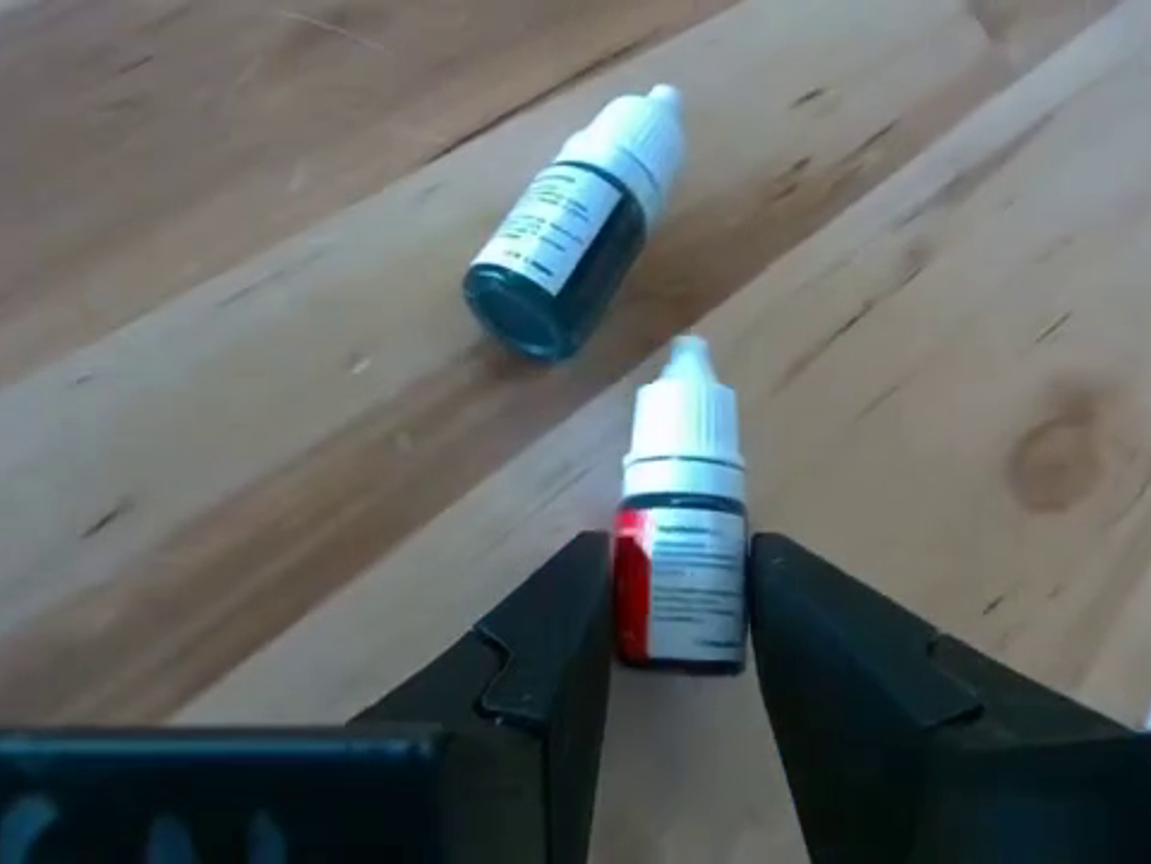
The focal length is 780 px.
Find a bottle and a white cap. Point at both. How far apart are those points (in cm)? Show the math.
Bottle: pixel (547, 272), depth ≈ 10.4 cm
White cap: pixel (627, 142), depth ≈ 11.5 cm
Difference in the image plane ≈ 2.4 cm
Depth difference = 11.5 - 10.4 = 1.1 cm
Total distance = sqrt(difference in the image plane^2 + depth difference^2) = sqrt(2.4^2 + 1.1^2) = 2.6 cm
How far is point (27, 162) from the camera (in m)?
0.100
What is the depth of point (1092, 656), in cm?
15.0
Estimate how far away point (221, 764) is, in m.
0.034
